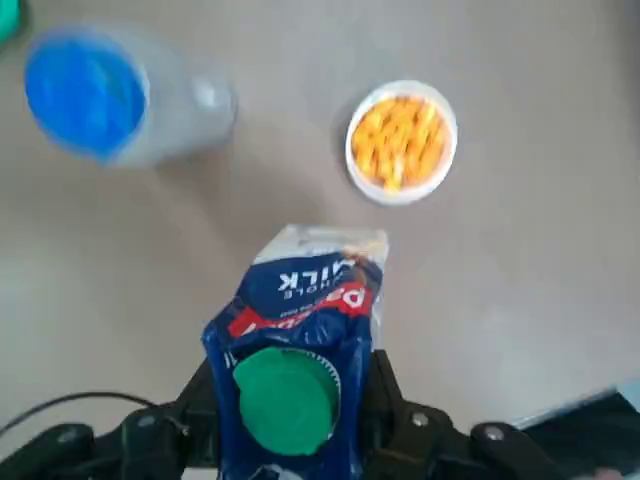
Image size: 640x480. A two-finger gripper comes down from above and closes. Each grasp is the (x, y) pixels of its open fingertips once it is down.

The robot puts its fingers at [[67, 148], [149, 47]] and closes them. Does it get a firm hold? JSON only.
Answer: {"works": true}

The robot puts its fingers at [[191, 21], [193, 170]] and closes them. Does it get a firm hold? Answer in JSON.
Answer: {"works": false, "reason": "misses"}

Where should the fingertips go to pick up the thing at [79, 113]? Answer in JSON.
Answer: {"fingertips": [[108, 23], [122, 173]]}

